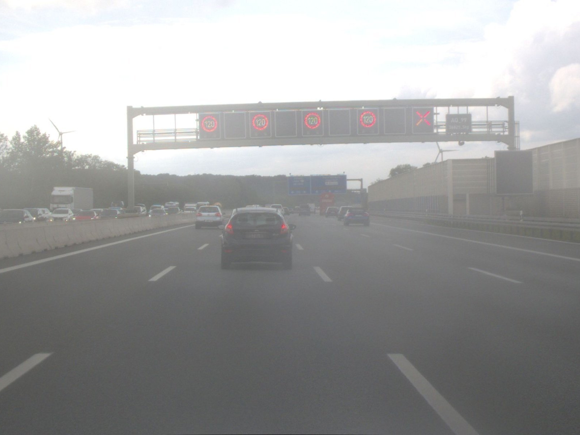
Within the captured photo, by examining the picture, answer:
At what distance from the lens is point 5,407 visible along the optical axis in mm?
9236

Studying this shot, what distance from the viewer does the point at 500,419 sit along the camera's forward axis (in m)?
8.83

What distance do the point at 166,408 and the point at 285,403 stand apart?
3.21 ft

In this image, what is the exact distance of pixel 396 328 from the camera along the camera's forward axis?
15393 millimetres

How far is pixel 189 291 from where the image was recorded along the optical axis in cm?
2149

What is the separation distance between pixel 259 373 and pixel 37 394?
215 cm

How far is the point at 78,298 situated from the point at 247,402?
1075 cm

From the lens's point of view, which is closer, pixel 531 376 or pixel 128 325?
pixel 531 376

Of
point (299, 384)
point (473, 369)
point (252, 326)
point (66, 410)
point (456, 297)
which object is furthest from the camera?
point (456, 297)

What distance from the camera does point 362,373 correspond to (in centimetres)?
1123

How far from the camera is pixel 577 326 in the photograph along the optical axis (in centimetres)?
1611

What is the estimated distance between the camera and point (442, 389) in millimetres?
10376

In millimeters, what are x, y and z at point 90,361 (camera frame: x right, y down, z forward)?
(-1949, 1393, 12080)

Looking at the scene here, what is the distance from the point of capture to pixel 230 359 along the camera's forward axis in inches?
485

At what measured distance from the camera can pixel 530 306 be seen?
1886 cm

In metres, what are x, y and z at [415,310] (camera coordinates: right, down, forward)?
(1.85, 1.35, 18.30)

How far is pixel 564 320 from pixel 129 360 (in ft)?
22.5

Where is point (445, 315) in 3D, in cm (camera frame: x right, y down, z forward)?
(217, 136, 1738)

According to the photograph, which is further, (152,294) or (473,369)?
(152,294)

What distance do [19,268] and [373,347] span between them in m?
17.1

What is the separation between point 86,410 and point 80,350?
3778 millimetres

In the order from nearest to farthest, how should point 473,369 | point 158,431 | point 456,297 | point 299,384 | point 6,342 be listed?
point 158,431, point 299,384, point 473,369, point 6,342, point 456,297

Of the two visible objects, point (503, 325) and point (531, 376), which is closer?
point (531, 376)
